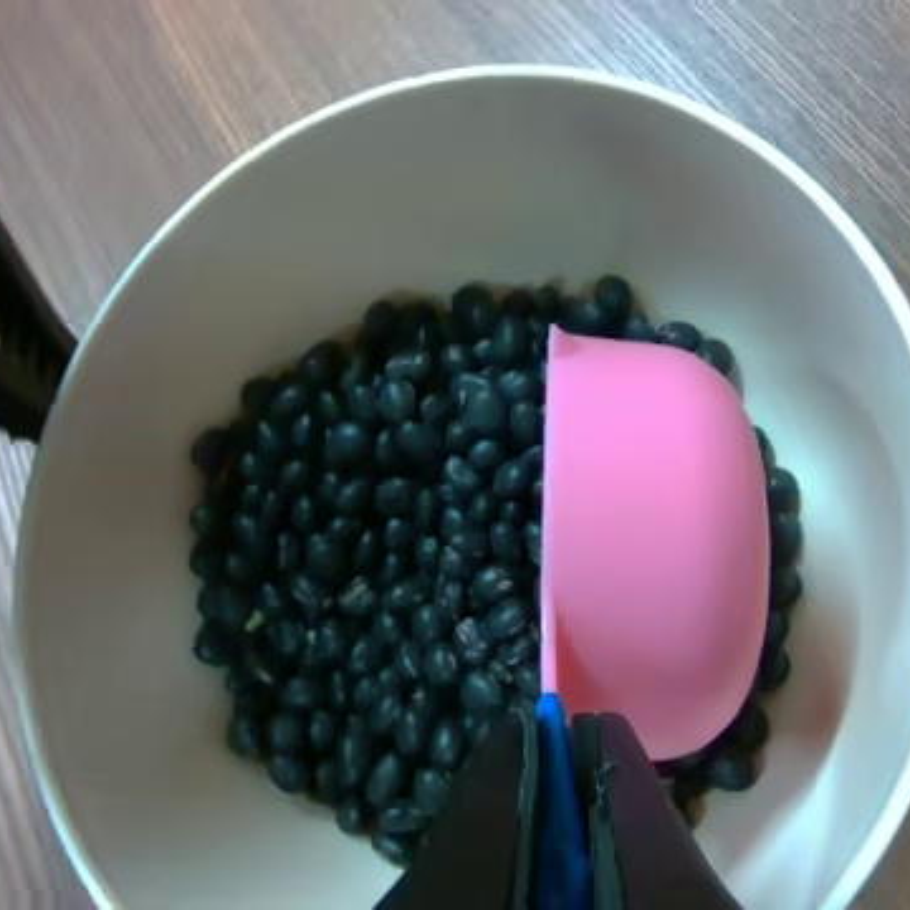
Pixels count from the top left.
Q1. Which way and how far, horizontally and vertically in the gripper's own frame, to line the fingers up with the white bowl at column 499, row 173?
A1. left 0.6 inches, up 2.1 inches

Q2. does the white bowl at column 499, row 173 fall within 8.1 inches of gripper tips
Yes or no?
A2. yes

